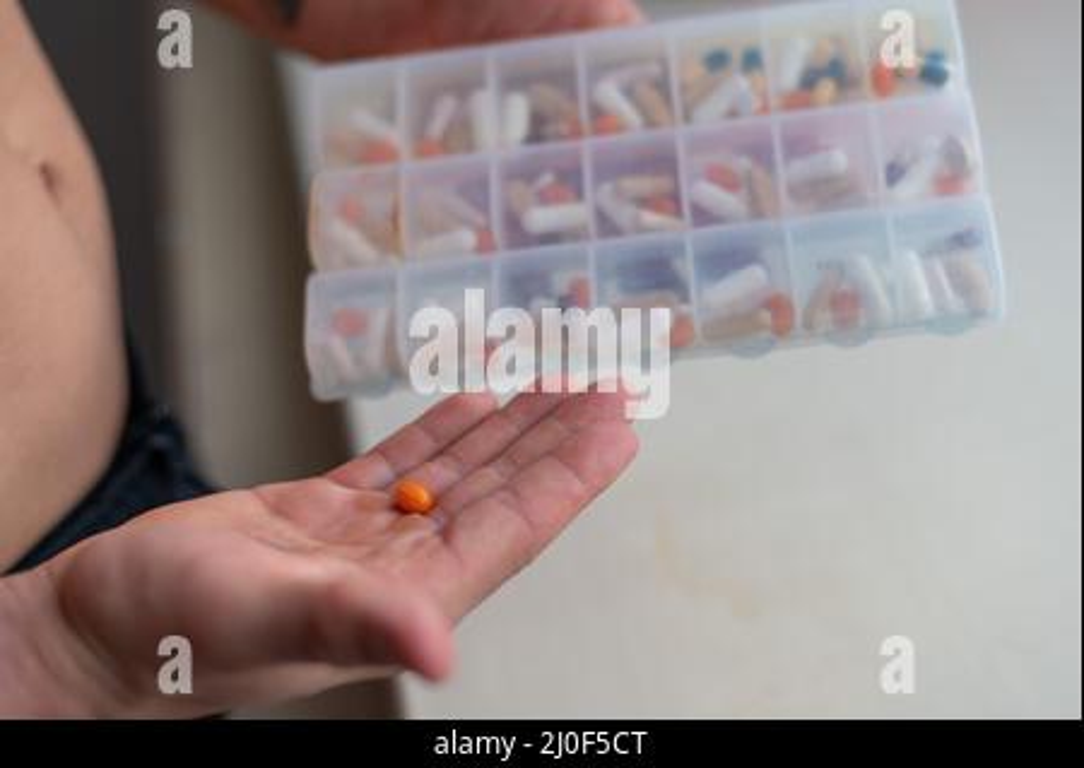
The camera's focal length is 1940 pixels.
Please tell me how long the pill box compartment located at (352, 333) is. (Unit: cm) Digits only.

3.7

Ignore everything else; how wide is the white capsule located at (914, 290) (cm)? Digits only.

0.8

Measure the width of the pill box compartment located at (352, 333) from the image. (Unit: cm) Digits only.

2.5

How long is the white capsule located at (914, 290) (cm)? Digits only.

2.0

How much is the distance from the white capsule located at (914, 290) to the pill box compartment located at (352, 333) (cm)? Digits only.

16.2

